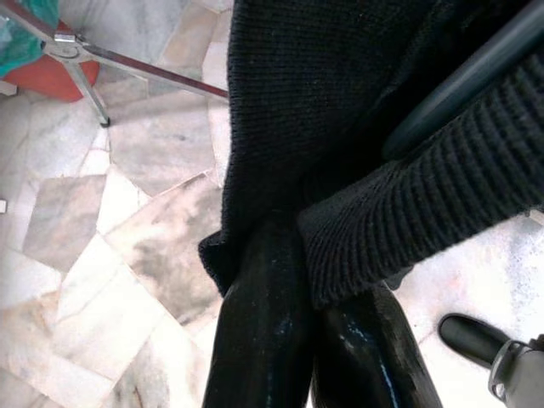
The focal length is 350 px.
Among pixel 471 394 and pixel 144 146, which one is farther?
pixel 144 146

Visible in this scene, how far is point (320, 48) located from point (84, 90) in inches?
31.97

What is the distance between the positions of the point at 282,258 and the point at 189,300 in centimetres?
73.5

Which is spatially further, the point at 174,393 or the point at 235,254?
the point at 174,393

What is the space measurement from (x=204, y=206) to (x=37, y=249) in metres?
0.508

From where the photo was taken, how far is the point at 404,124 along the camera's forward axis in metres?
0.061

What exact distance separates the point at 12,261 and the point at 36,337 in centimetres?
22.7

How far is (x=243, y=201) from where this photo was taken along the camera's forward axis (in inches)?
2.90

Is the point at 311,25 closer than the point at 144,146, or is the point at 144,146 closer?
the point at 311,25

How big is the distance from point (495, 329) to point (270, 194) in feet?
2.090

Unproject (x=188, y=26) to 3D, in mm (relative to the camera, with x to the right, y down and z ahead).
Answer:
(-216, -442, 856)

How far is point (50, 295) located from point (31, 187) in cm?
31.1

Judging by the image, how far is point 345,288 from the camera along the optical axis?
57 mm

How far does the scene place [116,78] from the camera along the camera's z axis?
90.7cm

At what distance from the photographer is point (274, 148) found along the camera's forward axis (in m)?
0.068

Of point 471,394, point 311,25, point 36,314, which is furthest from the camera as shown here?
point 36,314

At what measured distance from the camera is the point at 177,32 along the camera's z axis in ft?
2.836

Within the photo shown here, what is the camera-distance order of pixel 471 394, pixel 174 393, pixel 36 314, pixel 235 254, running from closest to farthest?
pixel 235 254 → pixel 471 394 → pixel 174 393 → pixel 36 314

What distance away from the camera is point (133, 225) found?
824 millimetres

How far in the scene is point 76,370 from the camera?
81.0cm

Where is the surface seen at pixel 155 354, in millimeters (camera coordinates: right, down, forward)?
(-262, 335, 751)

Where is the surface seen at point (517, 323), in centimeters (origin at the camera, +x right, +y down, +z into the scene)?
(40.3, 20.0, 56.4)

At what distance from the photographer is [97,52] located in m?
0.595
